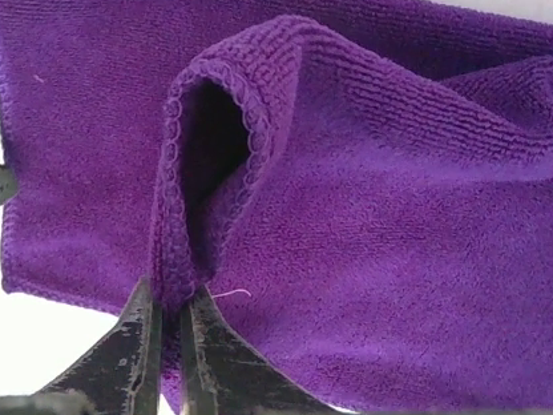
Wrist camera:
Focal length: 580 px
- For this photo, is pixel (503, 88) or the purple towel at (461, 206) closer to the camera?
- Pixel (503, 88).
- I'm trying to tell which is farther from the camera, pixel (64, 383) or pixel (548, 395).
- Pixel (548, 395).
- Does pixel (250, 109) lie beyond 30 centimeters of the camera? Answer yes or no.
- No.
- i need the depth for pixel (23, 214)
- 20.9 centimeters.
- is the camera less than 40 centimeters away from pixel (541, 186)
Answer yes or no.
- Yes.
- Camera-to-pixel (366, 96) range?
- 16.1 centimeters.
- Distance of pixel (366, 96) relative to pixel (503, 88)?
- 4.4 centimeters.
